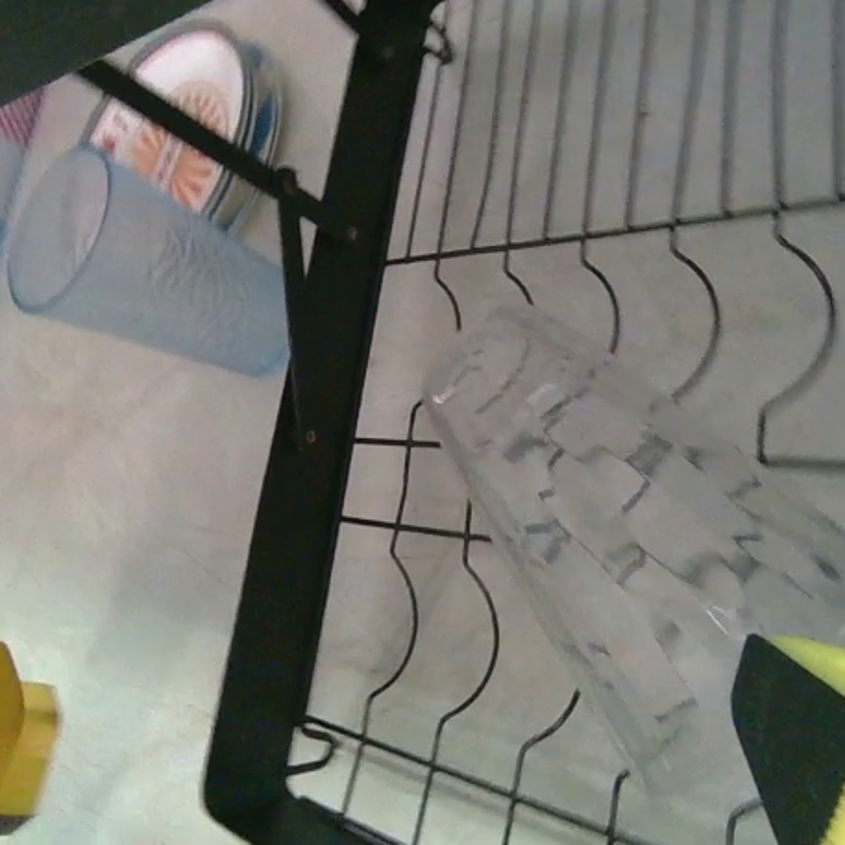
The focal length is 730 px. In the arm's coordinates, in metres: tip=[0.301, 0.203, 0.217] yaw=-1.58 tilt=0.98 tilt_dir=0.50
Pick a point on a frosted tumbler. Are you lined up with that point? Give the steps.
Frosted tumbler: at (108, 257)
Where the gripper would land if lowered straight down: (733, 669)
Offset right in the image ≈ -0.192 m
Offset up in the image ≈ 0.169 m
Image right, in the arm's axes = (cos(yaw), sin(yaw)) = (cos(-1.58), sin(-1.58)) = (-0.009, -1.000)
Image up, in the arm's axes = (-sin(yaw), cos(yaw)) = (1.000, -0.009)
Move = offset right · image right + offset up · image up = -0.192 · (-0.009, -1.000) + 0.169 · (1.000, -0.009) = (0.171, 0.190) m
New position = tip + move = (0.301, 0.203) + (0.171, 0.190) = (0.472, 0.393) m
Length of the move = √(0.171² + 0.190²) = 0.256 m
Lined up (within 0.02 m)? 0.256 ≥ 0.02, so no
